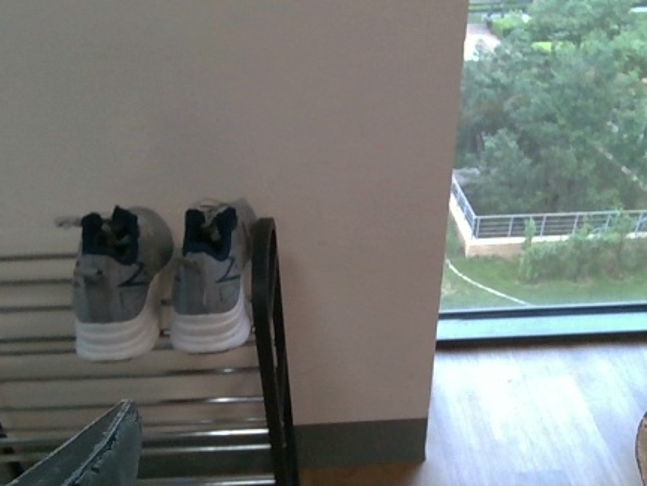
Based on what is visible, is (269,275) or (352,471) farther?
(352,471)

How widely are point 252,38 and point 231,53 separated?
25mm

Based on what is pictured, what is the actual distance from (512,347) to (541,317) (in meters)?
0.105

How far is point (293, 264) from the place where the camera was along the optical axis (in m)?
0.701

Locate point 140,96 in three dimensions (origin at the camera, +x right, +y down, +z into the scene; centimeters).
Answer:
(-18.1, -14.4, 60.8)

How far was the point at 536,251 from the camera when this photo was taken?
1257 mm

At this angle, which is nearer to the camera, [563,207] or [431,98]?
[431,98]

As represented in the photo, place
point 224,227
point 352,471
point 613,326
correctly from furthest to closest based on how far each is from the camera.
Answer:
point 613,326 → point 352,471 → point 224,227

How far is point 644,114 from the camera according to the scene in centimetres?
112.4

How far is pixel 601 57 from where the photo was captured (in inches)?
42.04

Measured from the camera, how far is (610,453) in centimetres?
104.3

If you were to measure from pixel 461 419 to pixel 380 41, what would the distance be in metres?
0.776

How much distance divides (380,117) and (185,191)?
220 mm

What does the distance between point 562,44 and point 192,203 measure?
2.444 ft

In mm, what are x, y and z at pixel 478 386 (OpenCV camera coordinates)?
(318, 296, 1205)

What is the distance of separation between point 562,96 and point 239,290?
796 mm

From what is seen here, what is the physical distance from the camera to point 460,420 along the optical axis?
112.0 centimetres

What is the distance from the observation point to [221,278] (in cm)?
56.3

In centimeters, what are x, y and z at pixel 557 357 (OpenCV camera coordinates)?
(51.8, 25.4, 129.1)

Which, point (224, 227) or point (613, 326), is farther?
point (613, 326)

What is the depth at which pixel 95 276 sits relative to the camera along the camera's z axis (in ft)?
1.848

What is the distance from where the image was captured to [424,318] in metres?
0.759

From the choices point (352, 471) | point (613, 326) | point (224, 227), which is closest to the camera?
point (224, 227)
